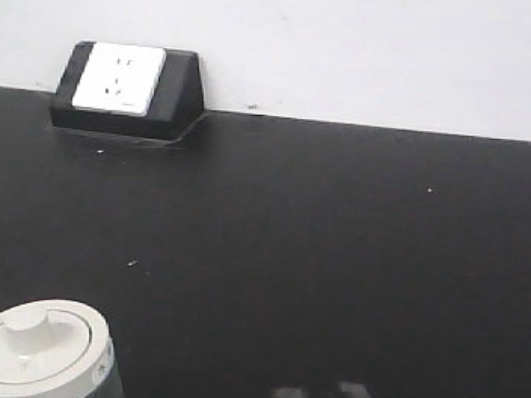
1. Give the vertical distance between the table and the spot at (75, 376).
82 millimetres
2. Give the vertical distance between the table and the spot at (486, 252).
0 millimetres
